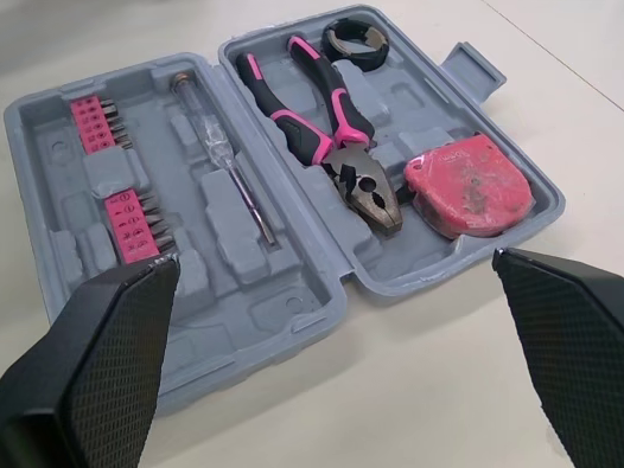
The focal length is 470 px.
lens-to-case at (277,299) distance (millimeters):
215
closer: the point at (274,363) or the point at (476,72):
point at (274,363)
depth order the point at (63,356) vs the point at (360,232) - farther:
point at (360,232)
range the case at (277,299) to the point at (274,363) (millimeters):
28
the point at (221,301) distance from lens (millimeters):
212
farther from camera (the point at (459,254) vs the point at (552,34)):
point at (552,34)
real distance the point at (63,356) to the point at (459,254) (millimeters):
196
